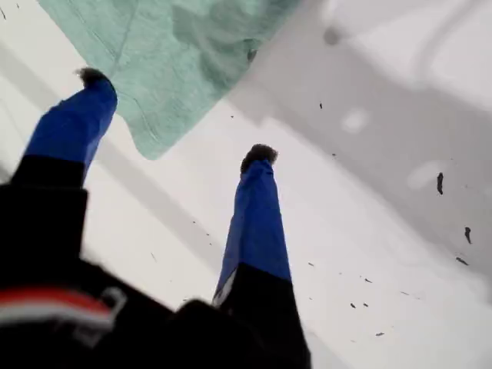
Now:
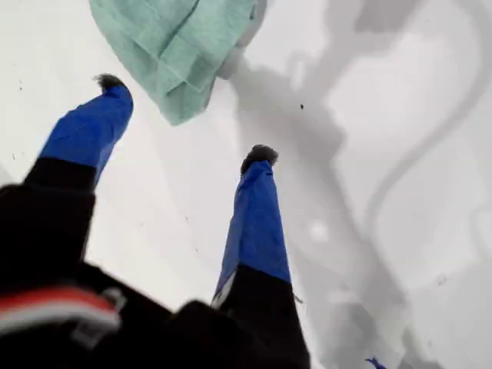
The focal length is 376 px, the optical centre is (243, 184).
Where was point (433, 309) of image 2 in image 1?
out of view
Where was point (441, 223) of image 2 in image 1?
out of view
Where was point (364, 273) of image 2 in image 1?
out of view
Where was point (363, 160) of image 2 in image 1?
out of view
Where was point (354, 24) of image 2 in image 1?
out of view
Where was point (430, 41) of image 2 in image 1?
out of view
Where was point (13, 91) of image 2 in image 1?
out of view
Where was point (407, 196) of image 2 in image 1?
out of view
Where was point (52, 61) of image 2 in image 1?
out of view
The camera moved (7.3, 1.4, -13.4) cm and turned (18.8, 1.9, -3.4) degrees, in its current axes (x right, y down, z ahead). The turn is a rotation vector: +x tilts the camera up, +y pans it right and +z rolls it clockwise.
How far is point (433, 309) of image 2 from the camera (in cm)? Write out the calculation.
Match in image 1: out of view, so can't triangulate
Depth by eye ≈ 24.2 cm
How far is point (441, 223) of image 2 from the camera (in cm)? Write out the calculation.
Match in image 1: out of view, so can't triangulate
Depth by eye ≈ 22.6 cm
